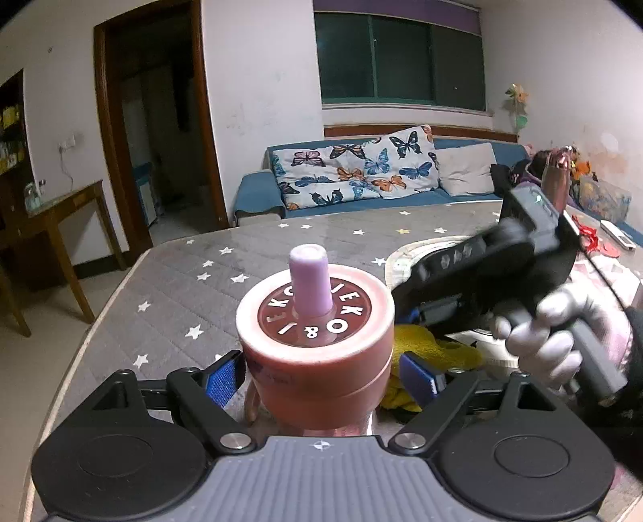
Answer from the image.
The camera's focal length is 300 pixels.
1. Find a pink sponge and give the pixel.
Not found
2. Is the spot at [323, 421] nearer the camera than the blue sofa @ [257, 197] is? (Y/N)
Y
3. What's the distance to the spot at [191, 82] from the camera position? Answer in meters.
3.06 m
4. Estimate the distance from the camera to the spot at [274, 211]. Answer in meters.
1.38 m
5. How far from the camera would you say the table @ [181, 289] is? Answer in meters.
0.44 m
